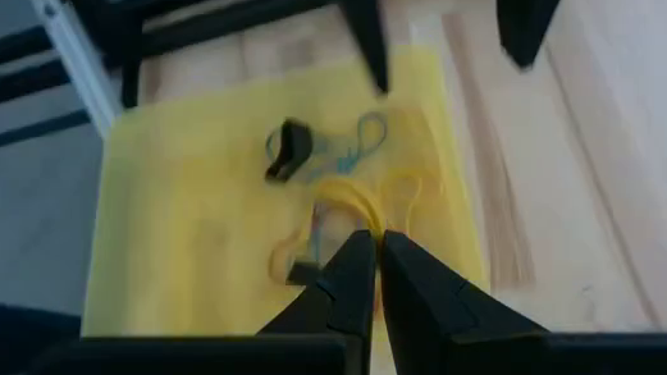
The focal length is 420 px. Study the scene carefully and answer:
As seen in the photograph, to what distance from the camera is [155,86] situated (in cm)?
42.4

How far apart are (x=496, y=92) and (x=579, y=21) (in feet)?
0.298

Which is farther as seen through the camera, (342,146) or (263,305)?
(342,146)

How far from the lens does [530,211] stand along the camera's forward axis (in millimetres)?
287

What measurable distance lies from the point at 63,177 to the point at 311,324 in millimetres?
1708

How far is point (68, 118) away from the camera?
1.576 meters

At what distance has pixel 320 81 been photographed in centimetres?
37.0

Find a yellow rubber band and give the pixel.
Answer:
(365, 199)

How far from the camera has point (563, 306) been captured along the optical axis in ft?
0.861

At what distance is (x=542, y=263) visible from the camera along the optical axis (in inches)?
10.79

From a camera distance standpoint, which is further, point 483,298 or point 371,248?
point 371,248

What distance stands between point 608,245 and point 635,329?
0.173ft

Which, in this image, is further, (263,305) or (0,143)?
(0,143)

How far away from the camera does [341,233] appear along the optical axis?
1.043 feet

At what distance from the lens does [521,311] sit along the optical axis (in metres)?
0.268

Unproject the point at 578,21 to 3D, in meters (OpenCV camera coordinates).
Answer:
(0.197, -0.134, 0.326)

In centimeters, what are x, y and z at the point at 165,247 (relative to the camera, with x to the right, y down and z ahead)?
(-14.1, 5.1, 35.5)

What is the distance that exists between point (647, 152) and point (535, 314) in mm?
137

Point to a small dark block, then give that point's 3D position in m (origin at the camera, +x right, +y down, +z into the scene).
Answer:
[286, 146], at (-0.038, -0.033, 0.336)
